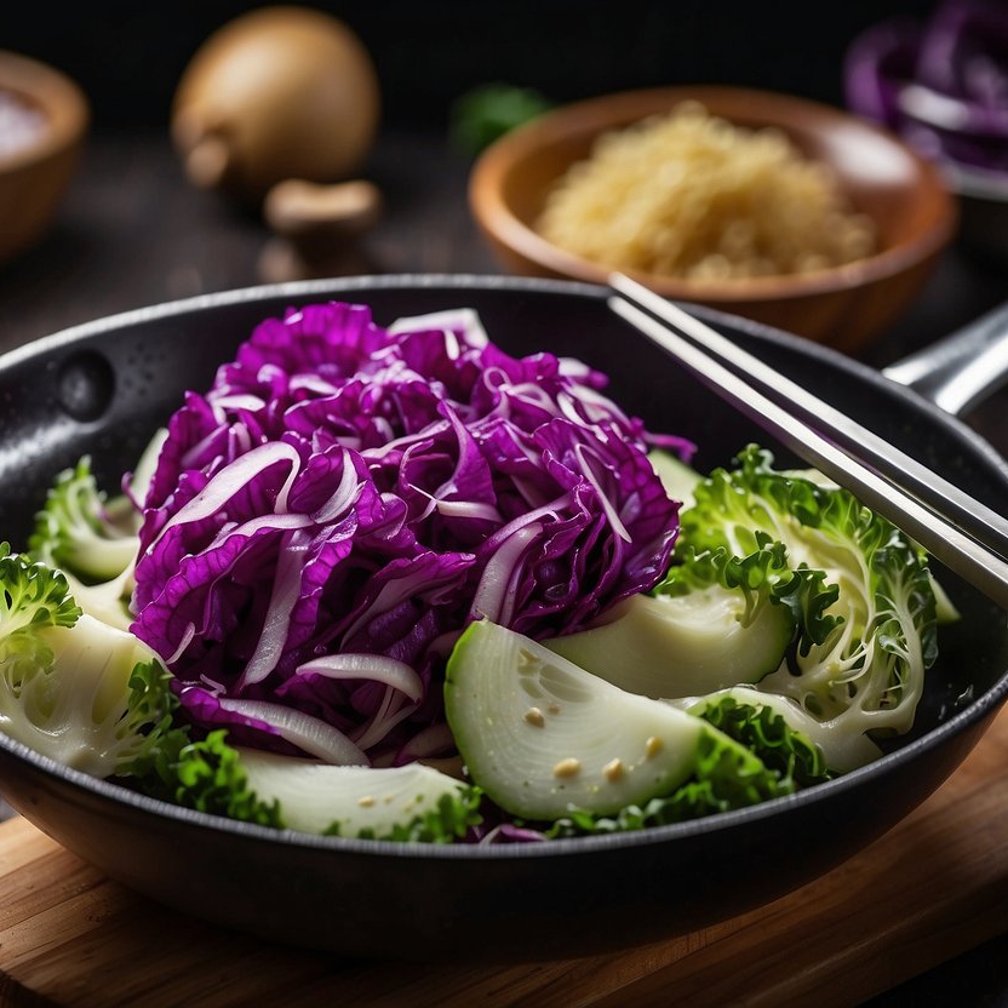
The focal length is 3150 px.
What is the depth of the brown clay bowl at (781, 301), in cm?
95.9
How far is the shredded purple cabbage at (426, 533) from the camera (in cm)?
72.7
